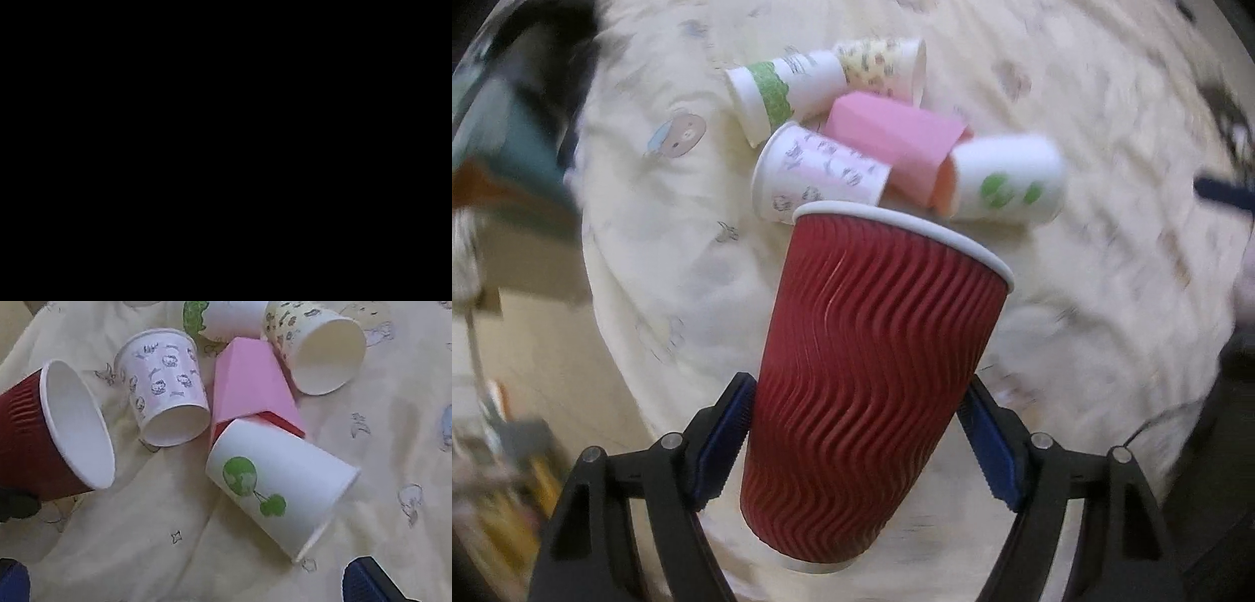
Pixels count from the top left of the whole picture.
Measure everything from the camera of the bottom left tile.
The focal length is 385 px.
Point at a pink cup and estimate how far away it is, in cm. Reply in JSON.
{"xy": [251, 388], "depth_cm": 25.4}
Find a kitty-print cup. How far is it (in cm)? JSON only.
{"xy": [167, 388], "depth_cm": 26.7}
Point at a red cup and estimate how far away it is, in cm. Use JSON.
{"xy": [33, 438], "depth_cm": 18.3}
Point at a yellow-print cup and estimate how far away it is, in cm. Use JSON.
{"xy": [313, 338], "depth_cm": 25.7}
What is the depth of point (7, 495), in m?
0.187
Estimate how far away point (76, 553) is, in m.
0.285
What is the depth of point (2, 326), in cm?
145.7
